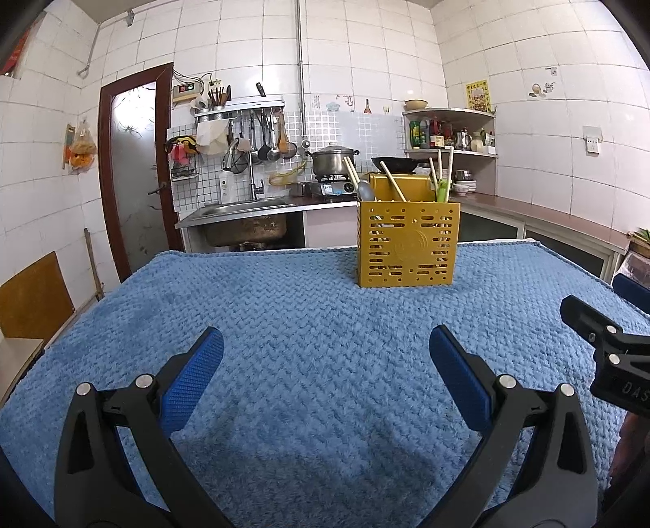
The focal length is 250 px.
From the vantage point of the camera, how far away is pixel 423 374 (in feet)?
0.668

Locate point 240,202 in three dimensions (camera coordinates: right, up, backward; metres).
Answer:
(-0.528, 0.356, -1.493)

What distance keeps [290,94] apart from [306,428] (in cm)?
182.5

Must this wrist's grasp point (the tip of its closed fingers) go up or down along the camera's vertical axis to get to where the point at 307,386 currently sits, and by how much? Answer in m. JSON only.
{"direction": "down", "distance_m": 0.079}

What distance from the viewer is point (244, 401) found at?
18.4cm

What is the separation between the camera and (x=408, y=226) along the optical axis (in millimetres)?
341

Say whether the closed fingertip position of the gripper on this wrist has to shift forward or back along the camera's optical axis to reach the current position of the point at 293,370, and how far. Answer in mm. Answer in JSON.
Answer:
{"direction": "forward", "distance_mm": 92}

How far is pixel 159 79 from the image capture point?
113.5cm

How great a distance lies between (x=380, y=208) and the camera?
335 millimetres

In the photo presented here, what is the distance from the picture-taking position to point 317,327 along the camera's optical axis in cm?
28.8

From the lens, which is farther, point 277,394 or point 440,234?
point 440,234

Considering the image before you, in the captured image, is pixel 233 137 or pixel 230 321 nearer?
pixel 230 321

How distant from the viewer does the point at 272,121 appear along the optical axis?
1442 mm

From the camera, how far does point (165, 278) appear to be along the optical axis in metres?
0.427

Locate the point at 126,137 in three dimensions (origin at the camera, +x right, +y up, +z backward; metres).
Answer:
(-1.433, 0.884, -1.229)

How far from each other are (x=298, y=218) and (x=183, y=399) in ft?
3.913

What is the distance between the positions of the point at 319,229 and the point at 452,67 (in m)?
1.986

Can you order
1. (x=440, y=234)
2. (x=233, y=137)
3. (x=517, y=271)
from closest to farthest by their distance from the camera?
1. (x=440, y=234)
2. (x=517, y=271)
3. (x=233, y=137)

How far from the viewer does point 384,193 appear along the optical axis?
15.69 inches

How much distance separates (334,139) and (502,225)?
4.049 feet

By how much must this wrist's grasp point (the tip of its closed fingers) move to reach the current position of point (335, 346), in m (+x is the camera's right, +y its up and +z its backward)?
(0.012, -0.057, -0.123)

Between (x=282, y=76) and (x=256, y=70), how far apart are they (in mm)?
189

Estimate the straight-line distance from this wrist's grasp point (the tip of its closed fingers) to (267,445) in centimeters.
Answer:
11.2

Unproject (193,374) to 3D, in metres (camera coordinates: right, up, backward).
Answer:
(-0.049, -0.043, -0.077)

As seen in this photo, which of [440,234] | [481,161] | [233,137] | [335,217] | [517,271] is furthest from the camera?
[481,161]

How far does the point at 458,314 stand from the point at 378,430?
0.195 m

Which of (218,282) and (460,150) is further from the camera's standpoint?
(460,150)
